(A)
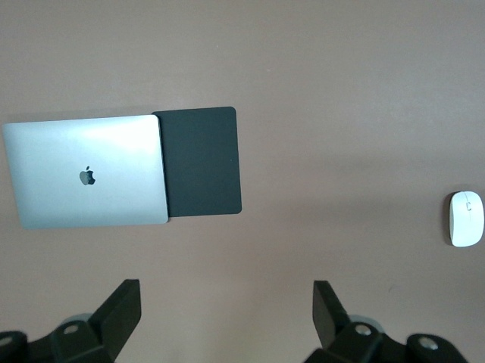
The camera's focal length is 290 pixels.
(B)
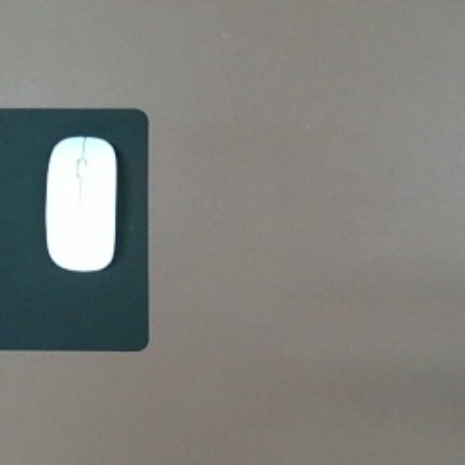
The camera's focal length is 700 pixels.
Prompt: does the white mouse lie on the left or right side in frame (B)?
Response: Left

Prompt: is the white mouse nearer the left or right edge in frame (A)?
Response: Right

